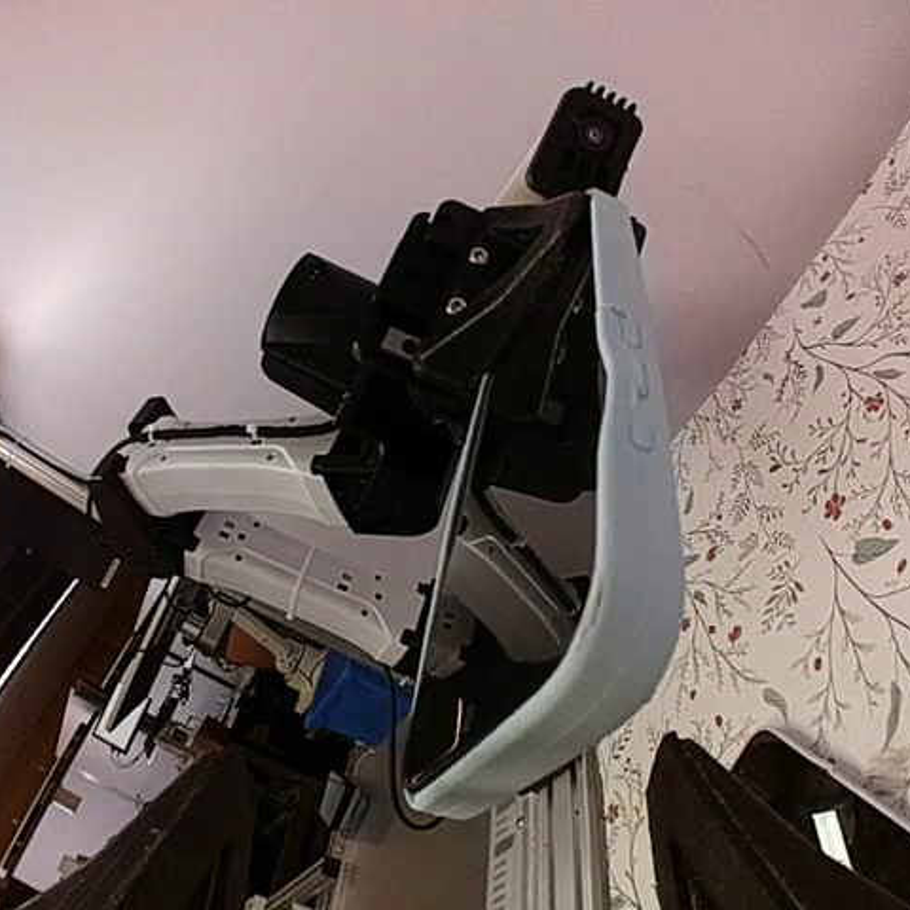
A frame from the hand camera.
how far to strafe and how far to raise or lower to aim at the phone
(in mm)
Answer: 184 millimeters to the right and 155 millimeters down, roughly.
How far ahead, along the approach direction, is the phone from the gripper fingers? (in mm)
Answer: It's 58 millimeters.
